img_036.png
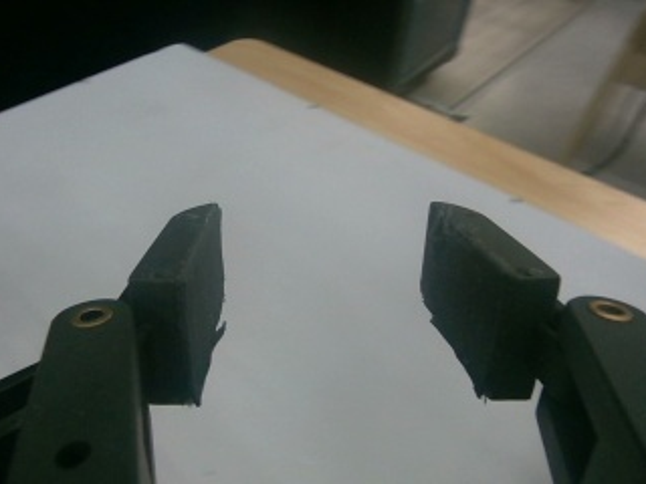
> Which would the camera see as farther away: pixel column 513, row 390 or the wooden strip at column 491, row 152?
the wooden strip at column 491, row 152
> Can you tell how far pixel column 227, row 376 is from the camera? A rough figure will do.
231 millimeters
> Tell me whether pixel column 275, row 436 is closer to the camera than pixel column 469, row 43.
yes
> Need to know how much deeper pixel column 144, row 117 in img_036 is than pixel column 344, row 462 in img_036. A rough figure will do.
183 millimeters
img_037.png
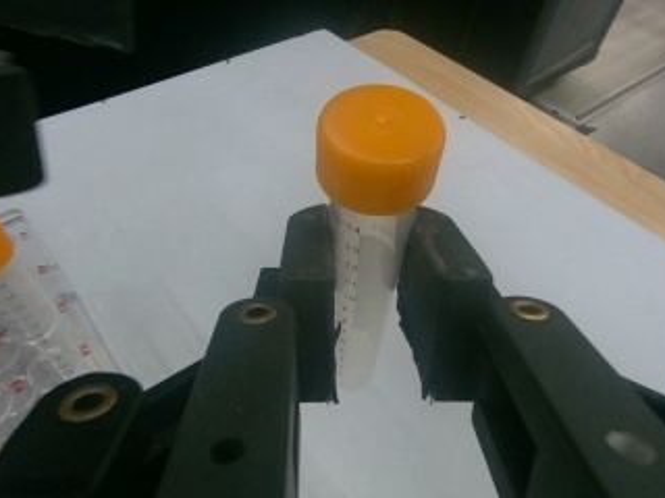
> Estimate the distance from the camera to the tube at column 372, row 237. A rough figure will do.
77 millimeters
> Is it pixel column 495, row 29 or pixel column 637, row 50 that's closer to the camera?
pixel column 495, row 29
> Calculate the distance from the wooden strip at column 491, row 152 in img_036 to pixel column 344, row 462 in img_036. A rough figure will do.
324 millimeters
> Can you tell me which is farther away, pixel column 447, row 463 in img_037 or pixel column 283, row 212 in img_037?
pixel column 283, row 212 in img_037
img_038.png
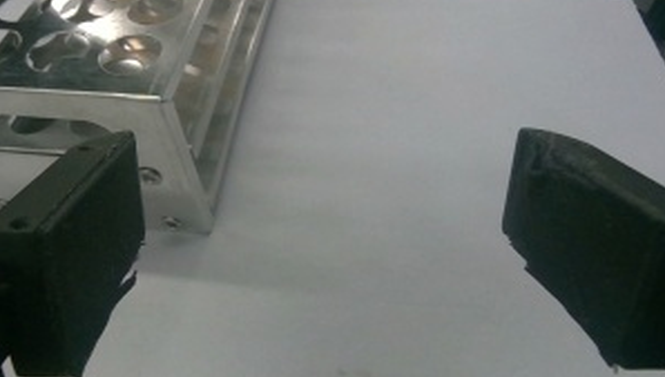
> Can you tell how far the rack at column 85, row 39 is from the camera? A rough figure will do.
143 millimeters
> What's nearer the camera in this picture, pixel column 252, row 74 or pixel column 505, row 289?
pixel column 505, row 289
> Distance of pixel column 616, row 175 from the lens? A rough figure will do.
82 millimeters
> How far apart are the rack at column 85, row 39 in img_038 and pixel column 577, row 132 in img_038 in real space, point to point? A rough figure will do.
197 millimeters
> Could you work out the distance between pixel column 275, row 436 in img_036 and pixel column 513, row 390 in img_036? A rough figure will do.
156 millimeters
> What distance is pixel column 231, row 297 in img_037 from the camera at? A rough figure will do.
273 millimeters
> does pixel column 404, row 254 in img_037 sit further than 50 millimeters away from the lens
yes
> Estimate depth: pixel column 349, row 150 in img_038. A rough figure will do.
211 millimeters
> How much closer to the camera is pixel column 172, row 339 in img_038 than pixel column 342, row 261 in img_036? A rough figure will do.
131 millimeters
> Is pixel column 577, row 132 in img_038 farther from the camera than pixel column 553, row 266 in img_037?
no
